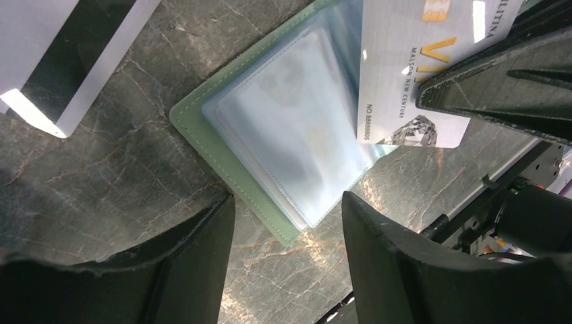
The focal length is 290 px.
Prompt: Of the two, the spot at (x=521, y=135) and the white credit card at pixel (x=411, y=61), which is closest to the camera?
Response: The white credit card at pixel (x=411, y=61) is closest.

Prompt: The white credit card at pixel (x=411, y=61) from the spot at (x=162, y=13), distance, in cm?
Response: The distance is about 10.3 centimeters.

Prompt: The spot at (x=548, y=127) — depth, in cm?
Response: It's 12.1 centimeters away.

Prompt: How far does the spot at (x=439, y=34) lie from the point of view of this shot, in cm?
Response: It's 11.4 centimeters away.

